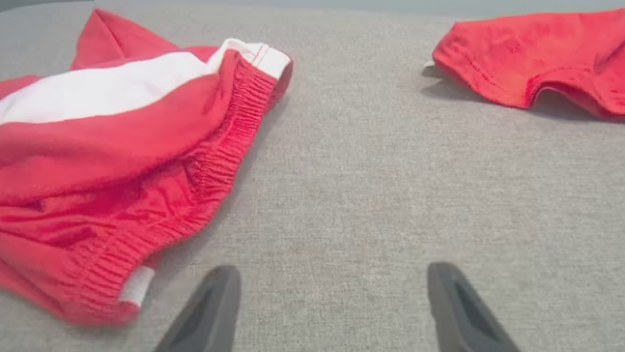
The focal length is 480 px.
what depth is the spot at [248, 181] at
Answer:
248 millimeters.
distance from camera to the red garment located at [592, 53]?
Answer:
307 millimeters.
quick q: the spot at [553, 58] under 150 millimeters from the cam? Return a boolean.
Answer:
False
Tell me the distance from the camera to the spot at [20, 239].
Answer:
184 millimeters.
